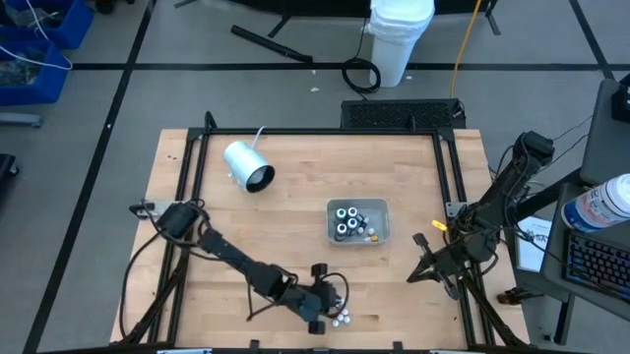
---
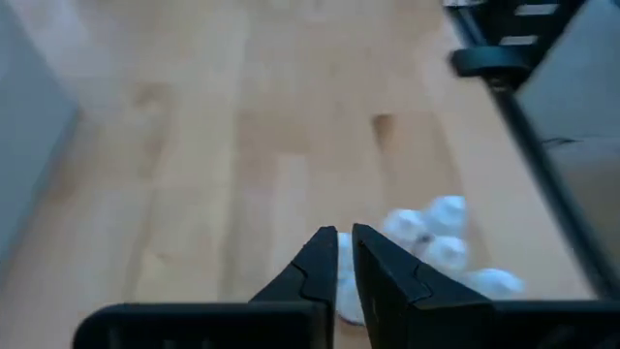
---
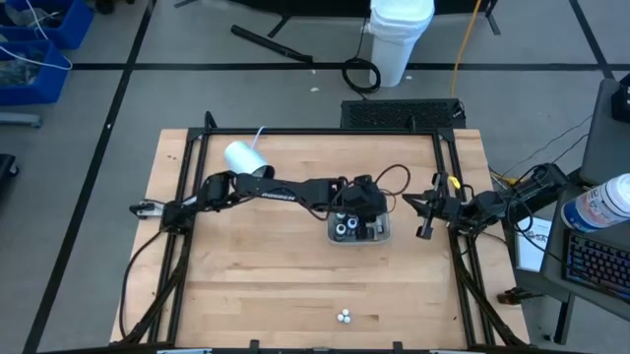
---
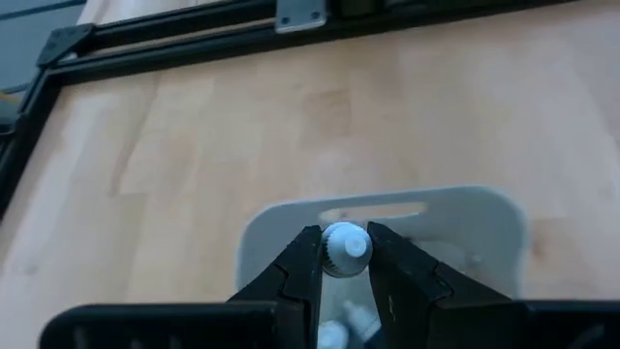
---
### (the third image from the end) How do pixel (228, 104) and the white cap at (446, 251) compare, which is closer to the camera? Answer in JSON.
{"value": "white cap at (446, 251)"}

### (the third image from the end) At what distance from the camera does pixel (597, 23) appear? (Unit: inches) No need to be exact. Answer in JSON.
{"value_in": 62}

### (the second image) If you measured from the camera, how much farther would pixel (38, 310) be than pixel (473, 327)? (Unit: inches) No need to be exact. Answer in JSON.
{"value_in": 4}

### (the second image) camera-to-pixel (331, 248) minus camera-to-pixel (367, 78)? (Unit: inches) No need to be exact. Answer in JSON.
{"value_in": -6}

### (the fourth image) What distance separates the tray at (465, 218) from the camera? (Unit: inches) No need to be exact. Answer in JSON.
{"value_in": 7}

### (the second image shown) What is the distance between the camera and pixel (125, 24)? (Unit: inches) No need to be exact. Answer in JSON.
{"value_in": 11}

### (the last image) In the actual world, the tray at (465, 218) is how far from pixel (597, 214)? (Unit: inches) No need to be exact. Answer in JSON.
{"value_in": 4}

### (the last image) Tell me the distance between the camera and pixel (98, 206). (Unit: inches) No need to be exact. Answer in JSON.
{"value_in": 11}

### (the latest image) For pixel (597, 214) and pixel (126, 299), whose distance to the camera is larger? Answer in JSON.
{"value": "pixel (126, 299)"}

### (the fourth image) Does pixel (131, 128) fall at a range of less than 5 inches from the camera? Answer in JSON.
{"value": false}

